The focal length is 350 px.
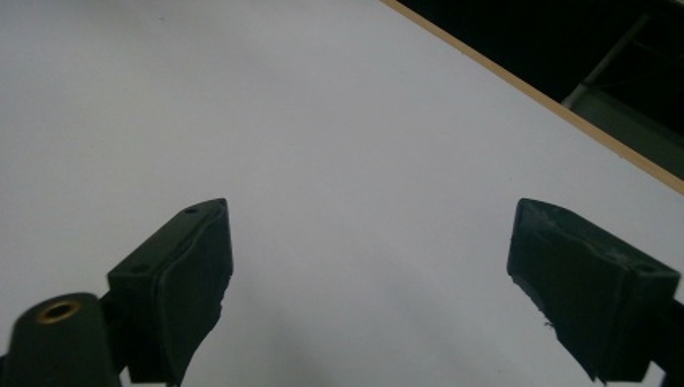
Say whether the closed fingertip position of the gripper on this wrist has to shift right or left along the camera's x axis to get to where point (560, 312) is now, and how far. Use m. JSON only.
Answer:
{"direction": "right", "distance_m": 0.038}

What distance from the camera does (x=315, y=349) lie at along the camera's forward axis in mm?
140

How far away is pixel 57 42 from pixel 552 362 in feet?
1.11

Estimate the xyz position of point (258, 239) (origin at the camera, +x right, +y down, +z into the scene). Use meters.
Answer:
(-0.039, 0.022, 0.167)

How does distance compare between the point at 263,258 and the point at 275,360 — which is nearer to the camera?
the point at 275,360

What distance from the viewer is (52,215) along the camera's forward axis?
146 mm

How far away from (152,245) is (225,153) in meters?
0.13

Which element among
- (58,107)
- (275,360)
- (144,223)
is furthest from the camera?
(58,107)

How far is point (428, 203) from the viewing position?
0.22 metres

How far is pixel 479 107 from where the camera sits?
333mm

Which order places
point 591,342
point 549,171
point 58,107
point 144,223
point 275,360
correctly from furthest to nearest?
1. point 549,171
2. point 58,107
3. point 144,223
4. point 275,360
5. point 591,342

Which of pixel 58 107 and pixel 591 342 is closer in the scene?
pixel 591 342

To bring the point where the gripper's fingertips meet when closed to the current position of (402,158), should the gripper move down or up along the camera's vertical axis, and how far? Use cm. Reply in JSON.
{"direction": "up", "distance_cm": 3.0}

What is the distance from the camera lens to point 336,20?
37.7 centimetres

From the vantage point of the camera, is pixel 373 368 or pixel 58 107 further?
pixel 58 107

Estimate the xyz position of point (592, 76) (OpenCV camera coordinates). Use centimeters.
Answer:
(99.6, -46.2, 137.7)

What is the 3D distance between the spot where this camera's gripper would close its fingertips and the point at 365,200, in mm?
92

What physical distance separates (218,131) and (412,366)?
163 millimetres

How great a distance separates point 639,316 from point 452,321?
114 mm

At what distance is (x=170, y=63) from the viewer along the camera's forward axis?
241mm

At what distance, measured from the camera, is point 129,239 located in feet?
0.49

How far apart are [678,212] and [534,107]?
0.506ft

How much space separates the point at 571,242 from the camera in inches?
2.80

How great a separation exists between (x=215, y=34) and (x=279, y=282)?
0.23 m

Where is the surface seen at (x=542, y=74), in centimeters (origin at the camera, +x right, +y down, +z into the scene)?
(87.5, -51.4, 151.3)

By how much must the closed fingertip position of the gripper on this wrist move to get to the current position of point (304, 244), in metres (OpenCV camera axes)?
(-0.027, 0.019, 0.060)

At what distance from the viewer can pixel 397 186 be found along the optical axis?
0.22 meters
